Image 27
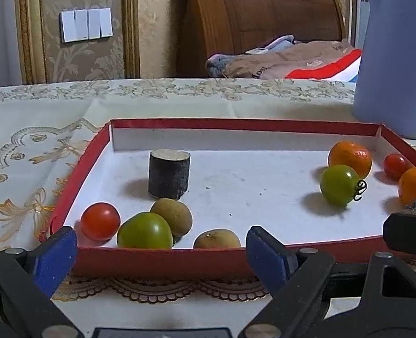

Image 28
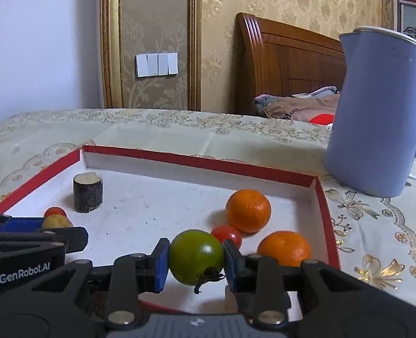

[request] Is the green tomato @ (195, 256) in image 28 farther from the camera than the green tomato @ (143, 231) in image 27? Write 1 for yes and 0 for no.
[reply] 0
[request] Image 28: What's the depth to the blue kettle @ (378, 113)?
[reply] about 27.8 centimeters
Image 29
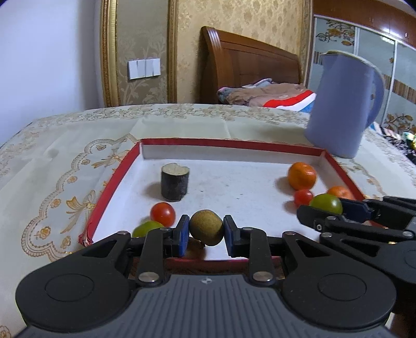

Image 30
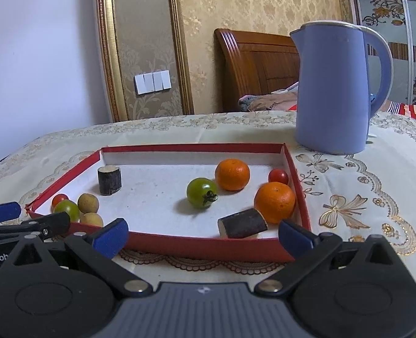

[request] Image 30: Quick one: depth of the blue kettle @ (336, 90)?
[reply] about 31.8 centimeters
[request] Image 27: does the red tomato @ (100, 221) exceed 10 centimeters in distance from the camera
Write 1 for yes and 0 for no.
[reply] 1
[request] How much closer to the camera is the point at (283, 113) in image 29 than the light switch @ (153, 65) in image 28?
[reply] 34.7 centimeters
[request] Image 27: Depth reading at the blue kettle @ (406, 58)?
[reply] about 40.9 centimeters
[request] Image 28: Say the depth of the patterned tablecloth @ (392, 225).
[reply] about 24.4 centimeters
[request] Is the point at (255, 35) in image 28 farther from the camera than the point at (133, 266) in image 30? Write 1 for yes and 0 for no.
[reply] 1
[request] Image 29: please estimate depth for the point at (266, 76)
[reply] about 150.2 centimeters
